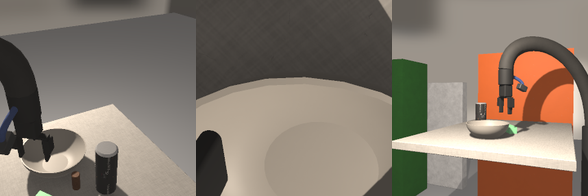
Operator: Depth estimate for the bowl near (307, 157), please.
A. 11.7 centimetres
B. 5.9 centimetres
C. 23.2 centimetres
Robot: C
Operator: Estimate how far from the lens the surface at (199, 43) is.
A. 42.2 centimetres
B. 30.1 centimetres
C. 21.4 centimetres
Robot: C
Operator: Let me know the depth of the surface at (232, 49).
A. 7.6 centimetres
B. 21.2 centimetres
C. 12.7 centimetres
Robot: B
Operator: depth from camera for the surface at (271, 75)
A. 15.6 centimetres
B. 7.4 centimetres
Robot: A
